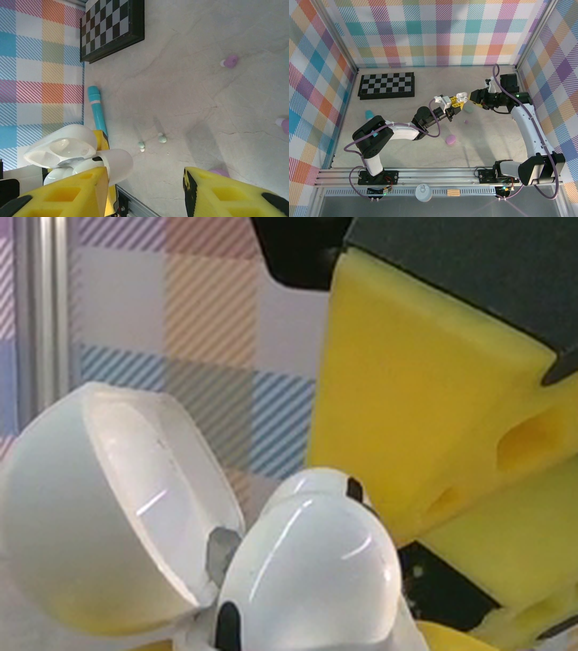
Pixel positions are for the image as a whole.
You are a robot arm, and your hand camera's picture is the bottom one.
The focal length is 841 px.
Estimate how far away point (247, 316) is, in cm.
67.6
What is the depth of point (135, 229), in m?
0.710
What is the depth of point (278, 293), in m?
0.660
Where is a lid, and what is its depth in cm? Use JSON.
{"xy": [114, 506], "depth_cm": 6.1}
